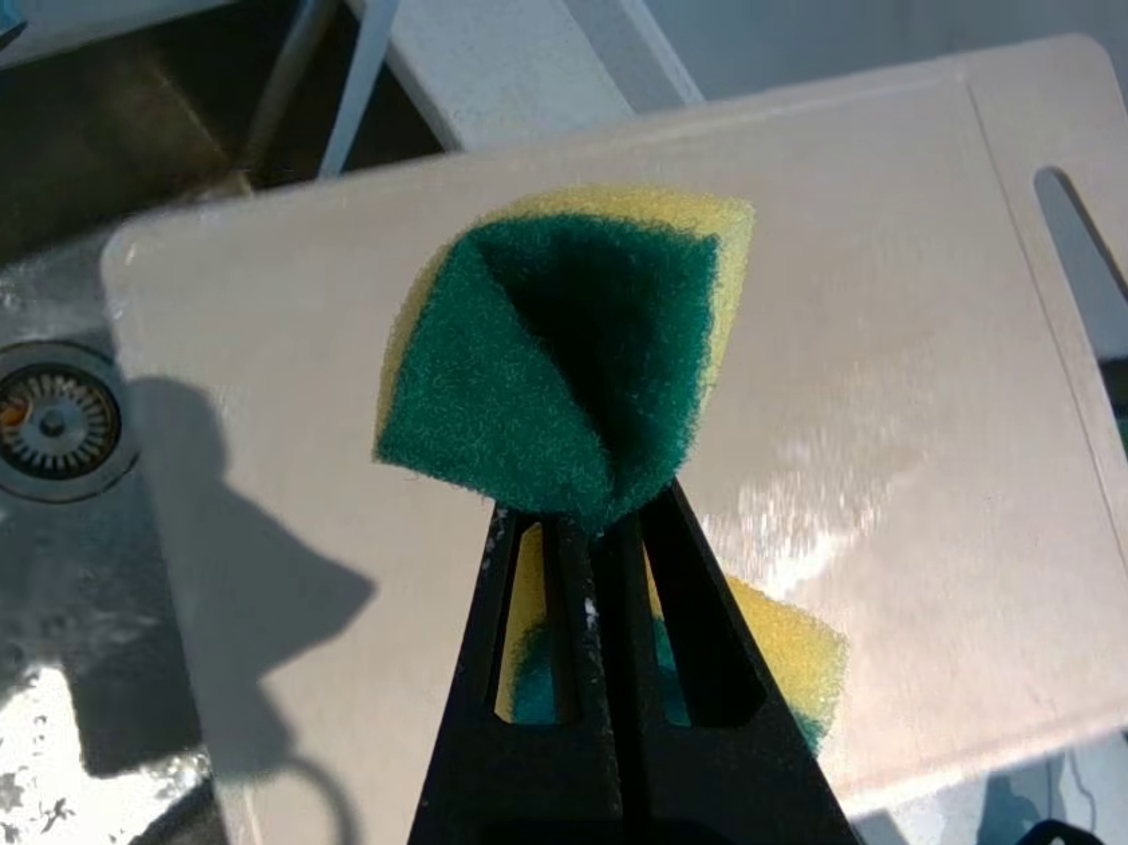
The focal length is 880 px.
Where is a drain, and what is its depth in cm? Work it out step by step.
Location: (46, 443)
Endpoints: (21, 343), (62, 501)
Size in pixels = sqrt((62 - 21)**2 + (501 - 343)**2) = 163 px
Actual size ~ 12.0 cm
Depth = focal length * actual size / size in pixels = 880 * 12.0 / 163 = 64.8 cm
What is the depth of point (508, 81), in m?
0.634
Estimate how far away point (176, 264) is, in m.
0.287
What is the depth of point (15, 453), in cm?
60.3
